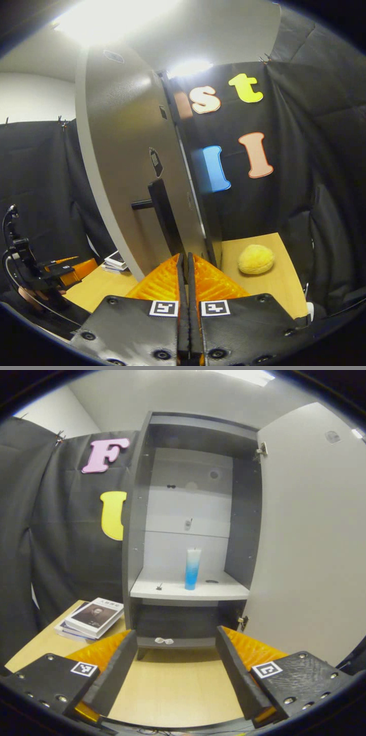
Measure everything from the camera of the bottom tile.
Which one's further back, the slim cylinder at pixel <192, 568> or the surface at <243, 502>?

The more distant is the surface at <243, 502>.

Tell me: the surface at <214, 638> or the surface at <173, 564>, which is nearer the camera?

The surface at <214, 638> is nearer the lens.

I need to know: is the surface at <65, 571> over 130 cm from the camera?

no

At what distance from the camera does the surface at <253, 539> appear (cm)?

Its depth is about 48.5 cm.

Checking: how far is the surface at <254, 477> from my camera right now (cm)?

Maybe 46.2 cm.

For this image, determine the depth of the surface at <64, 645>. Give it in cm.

Somewhere near 43.1 cm.

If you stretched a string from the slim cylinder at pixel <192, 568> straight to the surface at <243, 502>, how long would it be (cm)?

Just about 34.6 cm.

